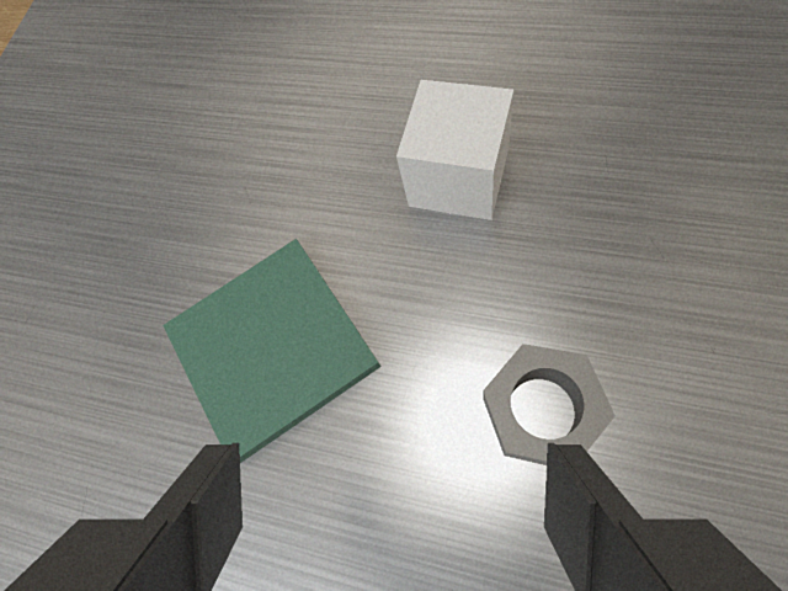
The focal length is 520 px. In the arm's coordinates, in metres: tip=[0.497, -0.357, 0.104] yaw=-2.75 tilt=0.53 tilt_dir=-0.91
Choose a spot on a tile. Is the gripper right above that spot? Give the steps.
Tile: pixel (269, 350)
Where the gripper would land: (420, 488)
Offset right in the picture ≈ -0.061 m
Offset up in the picture ≈ 0.053 m
Picture right, in the arm's axes = (cos(yaw), sin(yaw)) = (cos(-2.75), sin(-2.75)) = (-0.924, -0.382)
Picture up, in the arm's axes = (-sin(yaw), cos(yaw)) = (0.382, -0.924)
Move = offset right × picture right + offset up × picture up = -0.061 × (-0.924, -0.382) + 0.053 × (0.382, -0.924) = (0.077, -0.026) m
Target = tip + move = (0.497, -0.357) + (0.077, -0.026) = (0.574, -0.383) m
Distance to move = √(0.077² + (-0.026)²) = 0.081 m
Lined up (within 0.02 m)? 0.081 ≥ 0.02, so no
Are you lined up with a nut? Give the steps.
Nut: pixel (560, 374)
Where the gripper would land: (420, 488)
Offset right in the picture ≈ 0.053 m
Offset up in the picture ≈ 0.037 m
Picture right, in the arm's axes = (cos(yaw), sin(yaw)) = (cos(-2.75), sin(-2.75)) = (-0.924, -0.382)
Picture up, in the arm's axes = (-sin(yaw), cos(yaw)) = (0.382, -0.924)
Move = offset right × picture right + offset up × picture up = 0.053 × (-0.924, -0.382) + 0.037 × (0.382, -0.924) = (-0.035, -0.054) m
Target = tip + move = (0.497, -0.357) + (-0.035, -0.054) = (0.462, -0.411) m
Distance to move = √((-0.035)² + (-0.054)²) = 0.064 m
Lined up (within 0.02 m)? 0.064 ≥ 0.02, so no
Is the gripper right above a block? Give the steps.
Block: pixel (456, 148)
Where the gripper would land: (420, 488)
Offset right in the picture ≈ 0.020 m
Offset up in the picture ≈ 0.123 m
Picture right, in the arm's axes = (cos(yaw), sin(yaw)) = (cos(-2.75), sin(-2.75)) = (-0.924, -0.382)
Picture up, in the arm's axes = (-sin(yaw), cos(yaw)) = (0.382, -0.924)
Move = offset right × picture right + offset up × picture up = 0.020 × (-0.924, -0.382) + 0.123 × (0.382, -0.924) = (0.029, -0.121) m
Target = tip + move = (0.497, -0.357) + (0.029, -0.121) = (0.526, -0.478) m
Distance to move = √(0.029² + (-0.121)²) = 0.124 m
Lined up (within 0.02 m)? 0.124 ≥ 0.02, so no
